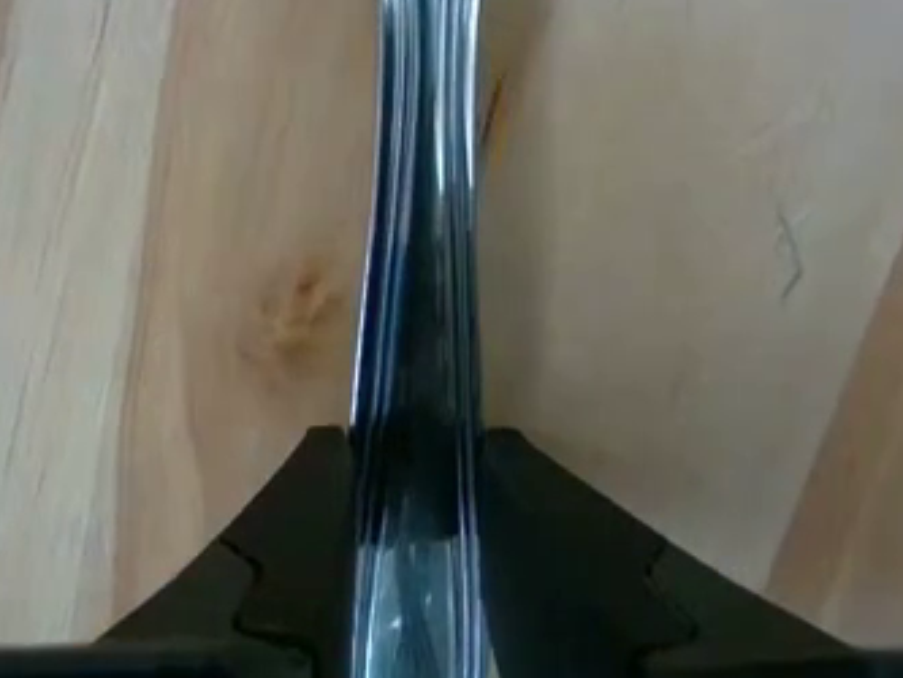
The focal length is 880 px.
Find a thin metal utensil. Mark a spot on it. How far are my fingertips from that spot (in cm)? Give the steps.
Where the fingertips would meet: pixel (417, 468), depth ≈ 11.0 cm
Thin metal utensil: pixel (416, 383), depth ≈ 9.6 cm
Ahead = object depth − fingertip depth = 9.6 − 11.0 = -1.4 cm
Right of the fingertips ≈ -0.1 cm
Down from the fingertips ≈ -1.2 cm
Distance = √(ahead² + right² + down²) = √((-1.4)² + (-0.1)² + (-1.2)²) = 1.8 cm
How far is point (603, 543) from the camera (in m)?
0.075
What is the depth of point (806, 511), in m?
0.100
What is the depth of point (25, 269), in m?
0.102
